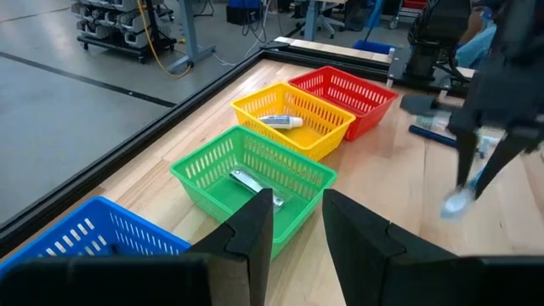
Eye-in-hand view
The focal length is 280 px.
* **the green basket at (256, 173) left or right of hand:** left
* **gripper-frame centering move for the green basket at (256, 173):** left: 3.5 centimetres, down: 9.4 centimetres
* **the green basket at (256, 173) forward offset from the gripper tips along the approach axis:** 24.3 centimetres
